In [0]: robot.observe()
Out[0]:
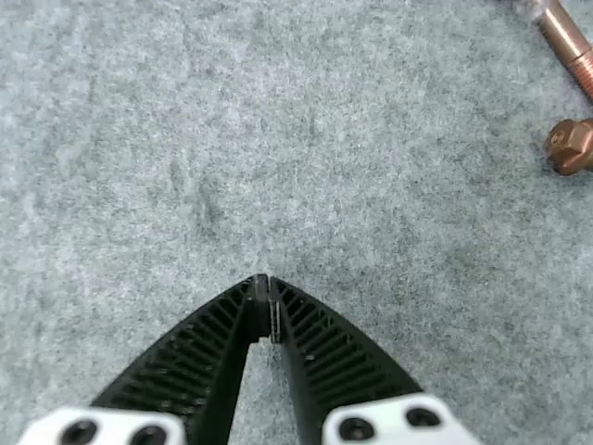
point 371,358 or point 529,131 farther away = point 529,131
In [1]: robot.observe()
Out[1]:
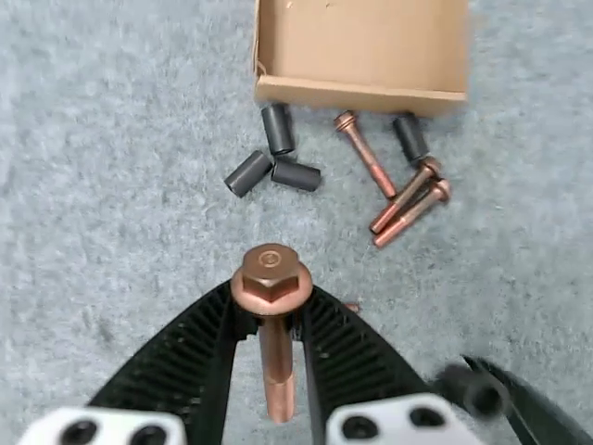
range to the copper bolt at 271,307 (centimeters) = 11
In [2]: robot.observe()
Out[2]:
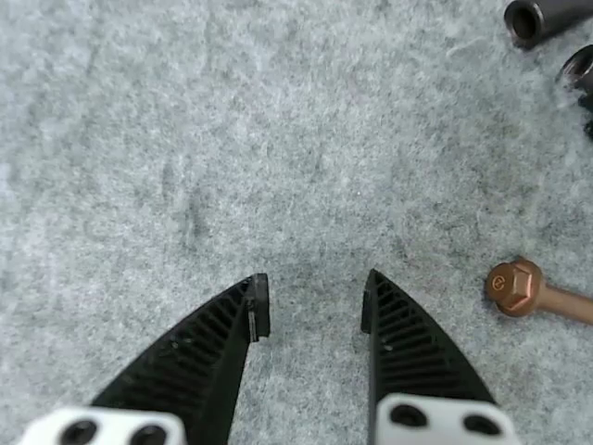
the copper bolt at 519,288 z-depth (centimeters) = 14
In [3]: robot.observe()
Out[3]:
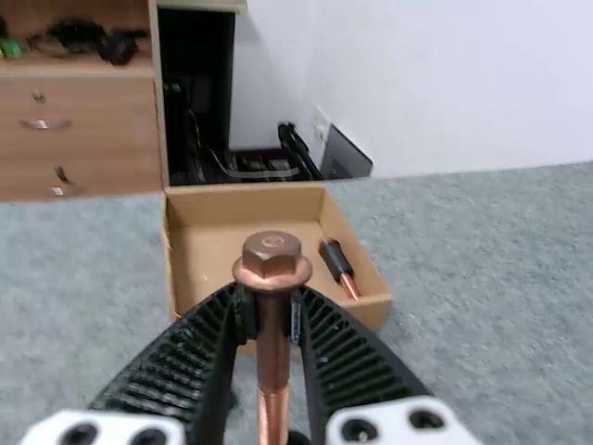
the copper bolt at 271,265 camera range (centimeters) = 12
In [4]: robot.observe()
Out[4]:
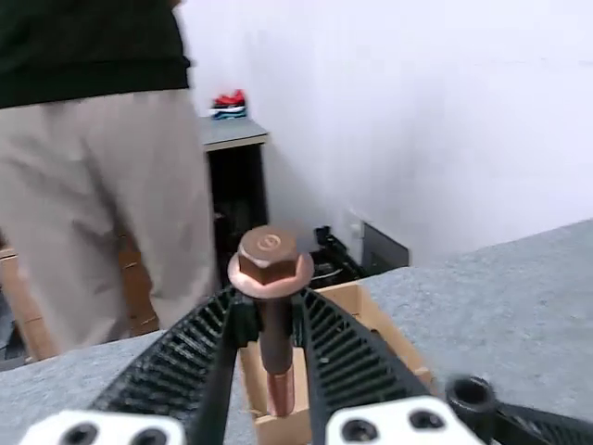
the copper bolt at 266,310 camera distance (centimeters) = 12
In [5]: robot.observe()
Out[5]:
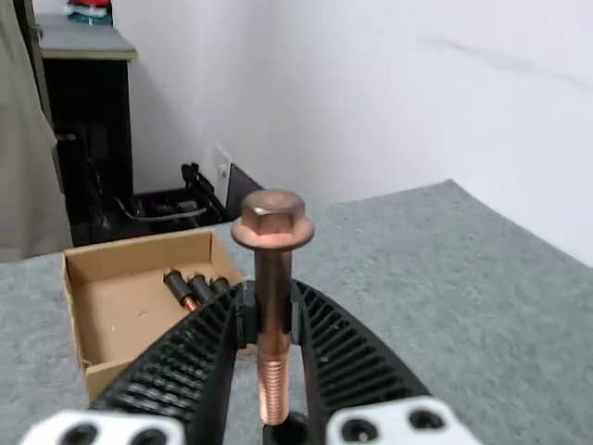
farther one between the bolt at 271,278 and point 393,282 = point 393,282
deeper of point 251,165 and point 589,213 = point 251,165
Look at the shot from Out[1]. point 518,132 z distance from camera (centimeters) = 36
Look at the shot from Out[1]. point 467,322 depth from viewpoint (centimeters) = 33
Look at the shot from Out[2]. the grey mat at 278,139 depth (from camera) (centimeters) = 15
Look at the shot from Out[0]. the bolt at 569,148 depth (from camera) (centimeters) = 14
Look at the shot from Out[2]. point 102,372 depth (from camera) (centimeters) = 15
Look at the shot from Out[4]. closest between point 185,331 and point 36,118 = point 185,331
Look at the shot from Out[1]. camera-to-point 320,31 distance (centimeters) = 33
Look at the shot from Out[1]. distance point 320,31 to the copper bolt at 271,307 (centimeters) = 28
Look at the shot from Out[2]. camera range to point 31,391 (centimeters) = 14
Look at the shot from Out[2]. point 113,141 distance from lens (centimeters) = 14
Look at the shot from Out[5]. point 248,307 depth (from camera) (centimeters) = 12
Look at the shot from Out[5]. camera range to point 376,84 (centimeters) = 89
